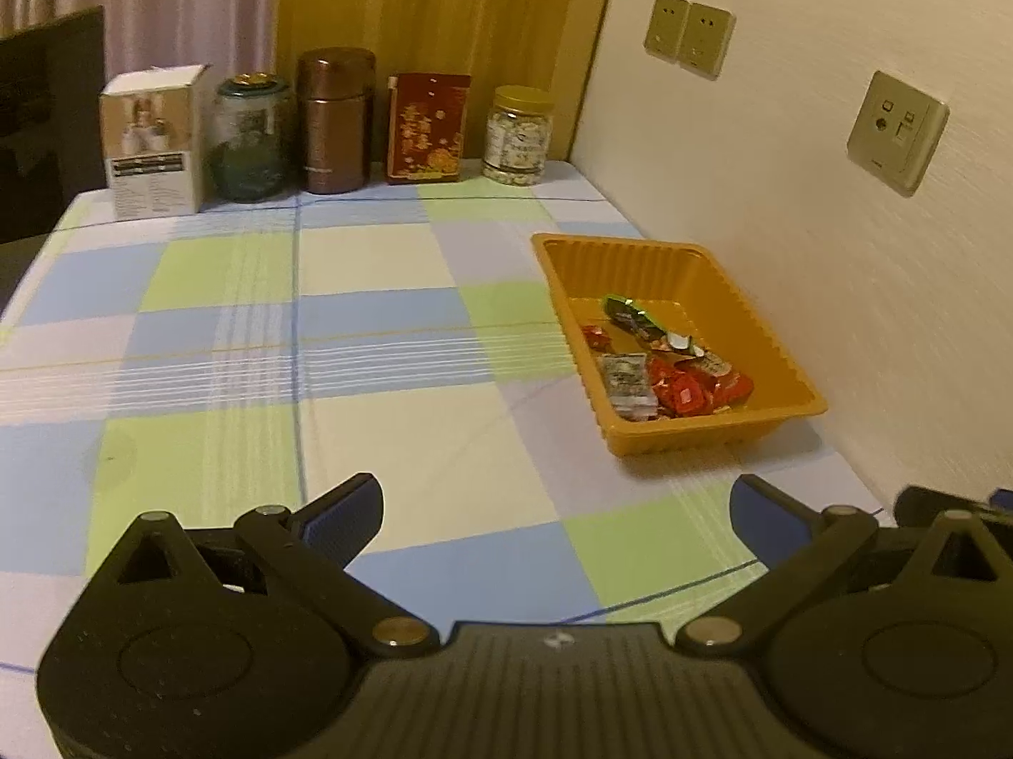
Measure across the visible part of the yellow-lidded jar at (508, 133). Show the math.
True size ≈ 9.5 cm
Edge pixels: (486, 131), (550, 139)
Size in pixels = √((550 − 486)² + (139 − 131)²) = 64 px
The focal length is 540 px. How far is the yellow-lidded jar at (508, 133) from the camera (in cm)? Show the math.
Depth = focal length × true size / size in pixels = 540 × 9.5 / 64 = 80.2 cm
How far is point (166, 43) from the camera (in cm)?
102.4
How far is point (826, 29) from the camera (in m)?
0.408
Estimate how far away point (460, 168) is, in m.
0.796
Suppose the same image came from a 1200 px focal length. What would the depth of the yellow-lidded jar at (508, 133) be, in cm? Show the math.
Depth = focal length × true size / size in pixels = 1200 × 9.5 / 64 = 178.1 cm
